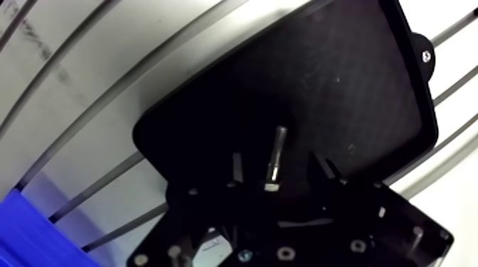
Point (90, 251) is 0.0 centimetres above the table.
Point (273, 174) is 1.7 centimetres above the table.
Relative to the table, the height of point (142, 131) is 1.6 centimetres.
